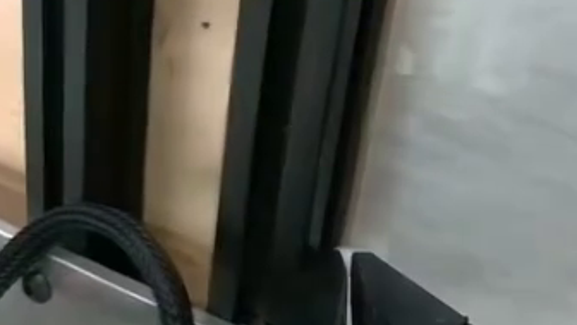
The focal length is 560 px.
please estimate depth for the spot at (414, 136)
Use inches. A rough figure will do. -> 4 in from the camera.
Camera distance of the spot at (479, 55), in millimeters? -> It's about 101 mm away.
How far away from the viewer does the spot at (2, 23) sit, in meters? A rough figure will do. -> Approximately 0.16 m.
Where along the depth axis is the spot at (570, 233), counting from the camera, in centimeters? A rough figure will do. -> About 10 cm from the camera.
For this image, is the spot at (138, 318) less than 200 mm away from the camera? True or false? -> true
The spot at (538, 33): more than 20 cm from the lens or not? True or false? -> false
